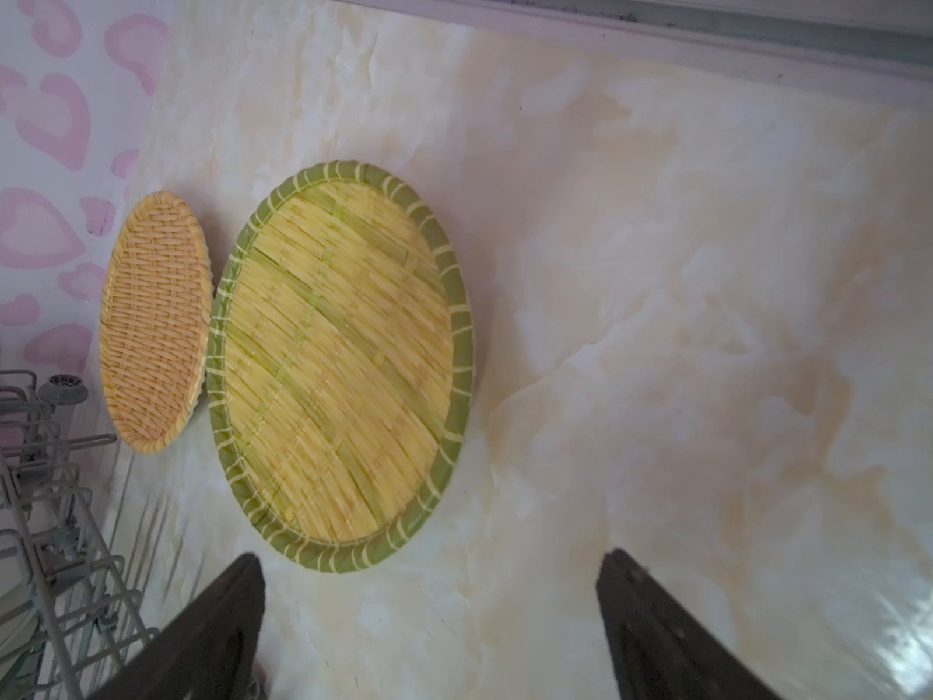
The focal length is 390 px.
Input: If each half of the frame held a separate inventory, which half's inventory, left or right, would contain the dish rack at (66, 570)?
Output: Left.
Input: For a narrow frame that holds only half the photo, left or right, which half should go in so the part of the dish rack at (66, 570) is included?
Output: Left.
